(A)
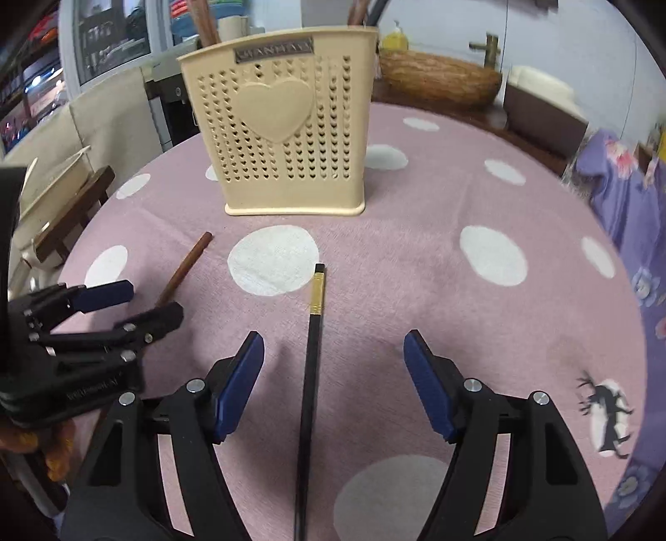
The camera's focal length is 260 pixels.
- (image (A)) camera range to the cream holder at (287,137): 168mm.
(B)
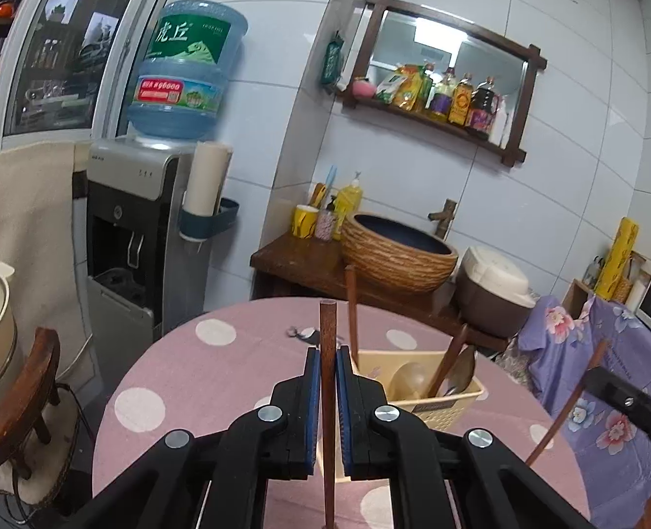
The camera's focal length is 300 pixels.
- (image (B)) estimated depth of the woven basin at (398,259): 773mm.
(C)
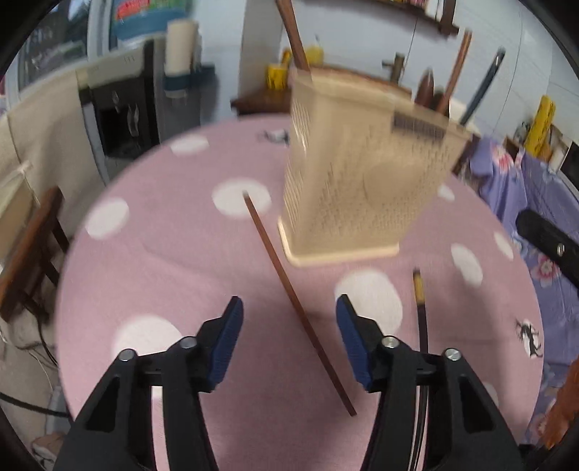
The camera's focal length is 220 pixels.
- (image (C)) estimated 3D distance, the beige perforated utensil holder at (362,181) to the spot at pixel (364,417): 173mm.
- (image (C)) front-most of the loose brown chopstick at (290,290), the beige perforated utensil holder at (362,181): The beige perforated utensil holder.
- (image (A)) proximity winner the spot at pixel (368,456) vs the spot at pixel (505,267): The spot at pixel (368,456).
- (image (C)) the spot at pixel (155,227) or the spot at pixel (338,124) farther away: The spot at pixel (155,227).
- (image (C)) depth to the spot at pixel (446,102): 130mm.
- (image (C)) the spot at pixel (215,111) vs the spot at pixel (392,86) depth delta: 207mm.
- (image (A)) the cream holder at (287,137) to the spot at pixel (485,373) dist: 207mm.
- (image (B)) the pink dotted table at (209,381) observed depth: 373mm.
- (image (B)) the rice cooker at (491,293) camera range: 691mm.
